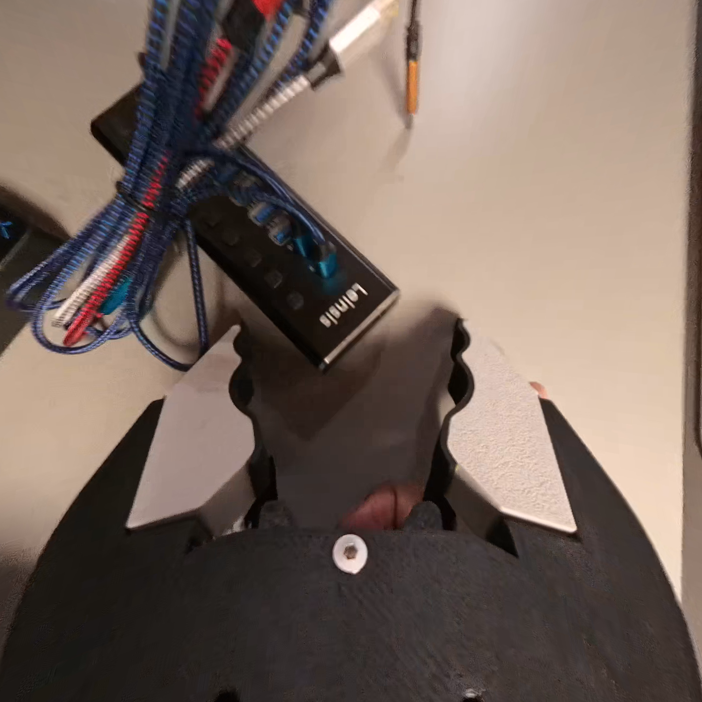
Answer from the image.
Can you tell how far the teal plug seen at (x=323, y=262) is from the camera? Measure in cm.
11.7 cm.
Can you tell how far the black hub seen at (x=265, y=243) is from the camera? Measure in cm.
13.1 cm.
Can you tell how far the spot at pixel (x=354, y=488) is from the camera? Measure in cm.
13.7 cm.
Can you tell how far the spot at pixel (x=206, y=459) is from the camera? Measure in cm.
7.0 cm.
Can you tell how far the spot at pixel (x=623, y=261) is from the camera? Measure in cm.
15.2 cm.
